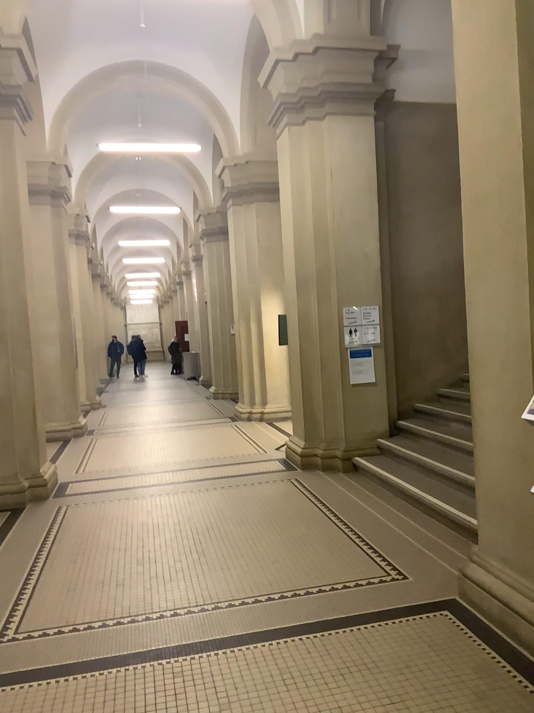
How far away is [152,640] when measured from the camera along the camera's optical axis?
10.1 feet

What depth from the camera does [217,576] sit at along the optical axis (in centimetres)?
386

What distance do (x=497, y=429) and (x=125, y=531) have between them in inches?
122

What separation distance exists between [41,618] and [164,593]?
71cm

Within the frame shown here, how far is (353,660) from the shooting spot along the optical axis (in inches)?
110

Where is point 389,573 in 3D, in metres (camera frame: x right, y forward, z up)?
(0.78, 3.74, -1.42)

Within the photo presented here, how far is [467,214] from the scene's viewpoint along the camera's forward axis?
3.12 meters

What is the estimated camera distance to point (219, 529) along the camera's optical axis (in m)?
4.77

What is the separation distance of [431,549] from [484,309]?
1.86m

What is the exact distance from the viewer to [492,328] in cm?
310

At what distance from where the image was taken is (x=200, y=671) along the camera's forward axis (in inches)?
109

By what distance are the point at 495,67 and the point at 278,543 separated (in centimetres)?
336

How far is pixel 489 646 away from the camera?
2854 millimetres

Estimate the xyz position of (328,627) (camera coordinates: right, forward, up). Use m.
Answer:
(0.33, 3.12, -1.47)

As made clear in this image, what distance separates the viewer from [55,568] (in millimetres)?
4121

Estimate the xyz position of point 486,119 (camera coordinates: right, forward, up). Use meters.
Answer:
(1.10, 2.94, 1.14)
